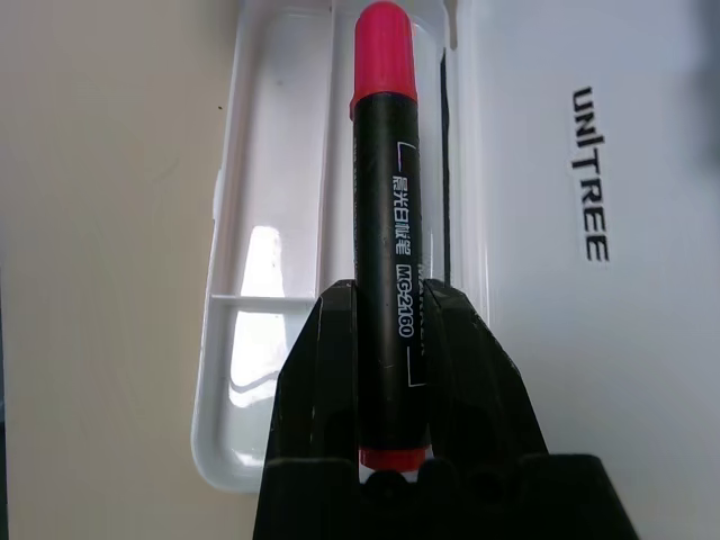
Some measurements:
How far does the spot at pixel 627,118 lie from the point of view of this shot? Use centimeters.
11.4 centimeters
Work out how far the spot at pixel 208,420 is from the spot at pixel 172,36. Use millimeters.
158 millimeters
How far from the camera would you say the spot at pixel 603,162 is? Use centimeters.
11.8 centimeters
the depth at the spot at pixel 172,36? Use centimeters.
18.7 centimeters
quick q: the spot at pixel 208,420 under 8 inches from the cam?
yes
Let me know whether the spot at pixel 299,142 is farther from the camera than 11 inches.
no
